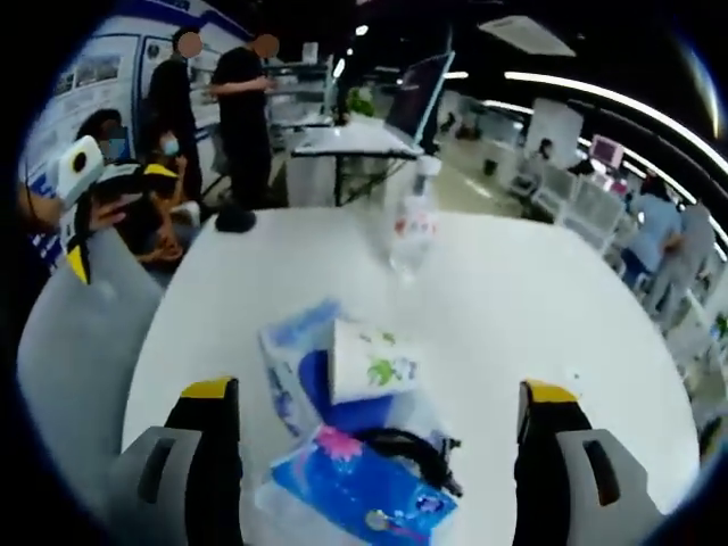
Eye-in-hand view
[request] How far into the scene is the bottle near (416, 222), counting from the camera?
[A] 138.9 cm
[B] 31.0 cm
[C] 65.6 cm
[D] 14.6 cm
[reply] [B]
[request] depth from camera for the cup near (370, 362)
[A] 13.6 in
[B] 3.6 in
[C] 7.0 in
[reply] [C]
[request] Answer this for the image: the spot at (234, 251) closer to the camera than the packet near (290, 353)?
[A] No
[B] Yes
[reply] [A]
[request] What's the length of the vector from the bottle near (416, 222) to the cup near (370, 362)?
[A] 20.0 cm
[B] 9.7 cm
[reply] [A]
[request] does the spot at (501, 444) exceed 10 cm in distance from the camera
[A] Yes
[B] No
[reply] [A]
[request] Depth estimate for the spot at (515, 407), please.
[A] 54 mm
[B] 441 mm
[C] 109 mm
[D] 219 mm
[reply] [D]
